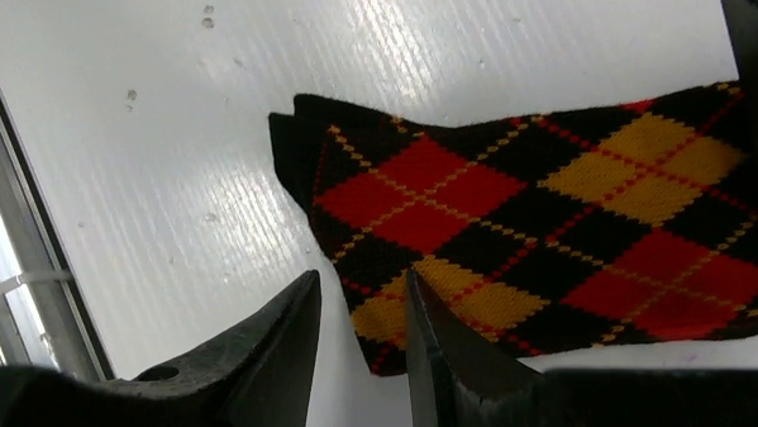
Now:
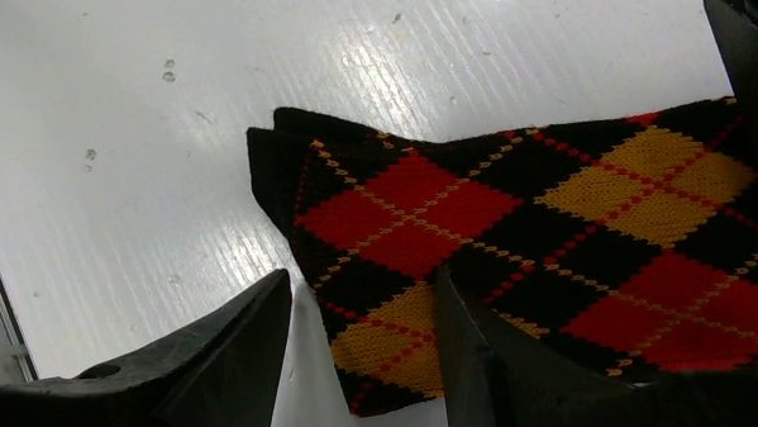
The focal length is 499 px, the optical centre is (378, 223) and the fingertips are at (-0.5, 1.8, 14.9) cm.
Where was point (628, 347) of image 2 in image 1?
[620, 316]
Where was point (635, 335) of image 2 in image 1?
[626, 304]
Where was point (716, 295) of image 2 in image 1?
[699, 268]
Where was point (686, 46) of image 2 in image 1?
[706, 25]
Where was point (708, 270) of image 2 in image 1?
[692, 246]
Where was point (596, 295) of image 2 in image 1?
[592, 270]
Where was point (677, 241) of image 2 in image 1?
[666, 220]
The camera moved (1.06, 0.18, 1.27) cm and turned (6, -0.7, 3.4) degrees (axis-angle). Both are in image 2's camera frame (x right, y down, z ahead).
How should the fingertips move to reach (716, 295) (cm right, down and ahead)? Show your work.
Match in image 1: (699, 268)
Lens distortion: small
Without the rotation = (699, 268) rotated by (-6, 0.7, -3.4) degrees = (716, 302)
Disparity in y = 302 - 295 = 7 px, too small to triangulate
Estimated depth ≈ 14.1 cm
Right of the camera ≈ 9.7 cm
Down from the camera ≈ 2.1 cm
From the fingertips = (right, down, depth) - fingertips = (9.7, 2.1, 14.1) - (-0.5, 1.8, 14.9) = (10.2, 0.3, -0.8) cm
Between the fingers? no
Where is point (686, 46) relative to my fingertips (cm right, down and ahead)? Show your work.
Match in image 1: (706, 25)
Lens distortion: small
Without the rotation = (706, 25) rotated by (-6, 0.7, -3.4) degrees = (692, 64)
Disparity in y = 64 - 46 = 18 px
Pixels from centre = 64 - 223 = -159 px
Depth = (focal length * move down - pixels from centre * move ahead) / disparity = (499 * 0.18 - (-159) * 1.27) / 18 = (89.82 - (-201.93)) / 18 = 291.75 / 18 = 16.2 cm
Right of the camera = (x - centre x) * depth / focal length = (686 - 378) * 16.2 / 499 = 10.0 cm
Down from the camera = (y - centre y) * depth / focal length = (46 - 223) * 16.2 / 499 = -5.7 cm
From the fingertips = (right, down, depth) - fingertips = (10.0, -5.7, 16.2) - (-0.5, 1.8, 14.9) = (10.5, -7.5, 1.3) cm
Between the fingers? no
